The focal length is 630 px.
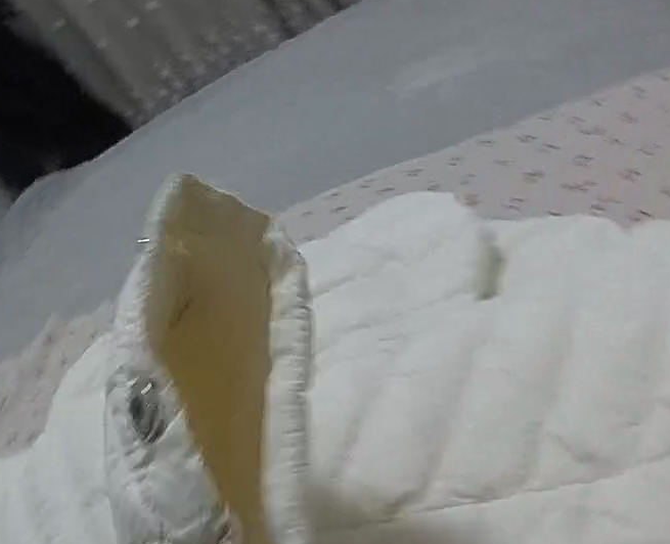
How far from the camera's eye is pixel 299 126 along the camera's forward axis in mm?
753

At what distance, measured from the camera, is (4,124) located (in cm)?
193.5

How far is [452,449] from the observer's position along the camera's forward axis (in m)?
0.196

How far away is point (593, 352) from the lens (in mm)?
199

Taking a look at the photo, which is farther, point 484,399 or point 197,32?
point 197,32

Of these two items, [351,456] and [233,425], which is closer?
[233,425]

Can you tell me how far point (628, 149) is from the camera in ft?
1.245

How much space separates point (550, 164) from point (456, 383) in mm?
253

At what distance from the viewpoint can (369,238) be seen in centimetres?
33.0

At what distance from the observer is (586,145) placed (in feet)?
1.342

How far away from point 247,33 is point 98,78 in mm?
538

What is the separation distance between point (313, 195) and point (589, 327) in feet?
1.274

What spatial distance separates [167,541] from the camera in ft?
0.339

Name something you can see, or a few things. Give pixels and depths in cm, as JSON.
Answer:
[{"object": "white quilted puffer jacket", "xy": [623, 469], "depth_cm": 16.7}]

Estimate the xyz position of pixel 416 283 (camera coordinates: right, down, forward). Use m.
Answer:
(0.036, 0.004, 0.276)

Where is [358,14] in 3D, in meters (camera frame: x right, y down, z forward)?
(0.054, -0.494, 1.126)

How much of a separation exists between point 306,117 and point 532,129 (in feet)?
1.174

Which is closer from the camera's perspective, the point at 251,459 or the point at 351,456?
the point at 251,459
